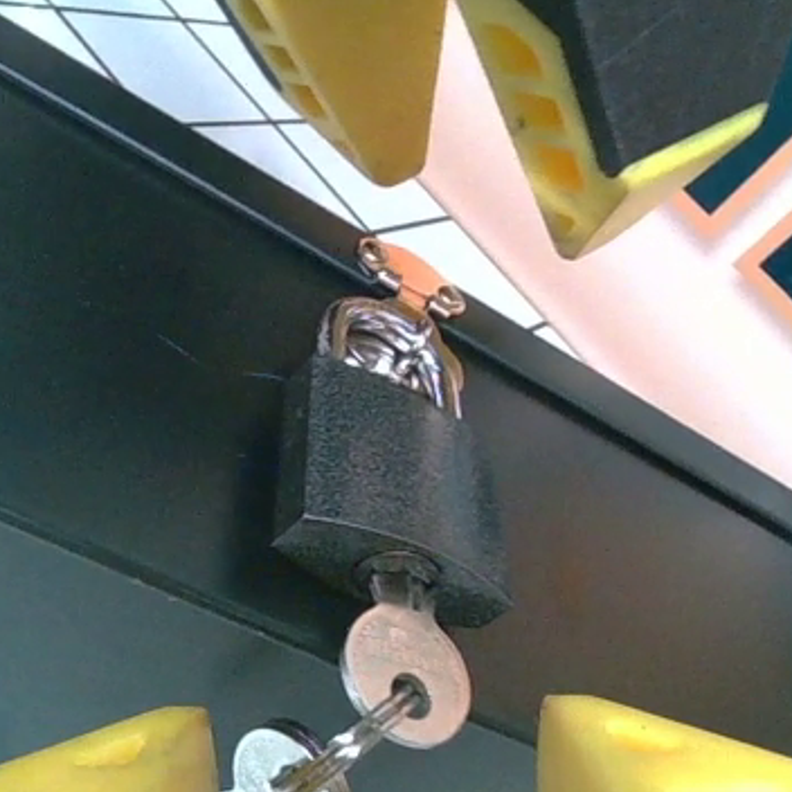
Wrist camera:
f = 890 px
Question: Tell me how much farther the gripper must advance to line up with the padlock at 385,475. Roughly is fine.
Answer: ~3 centimetres.

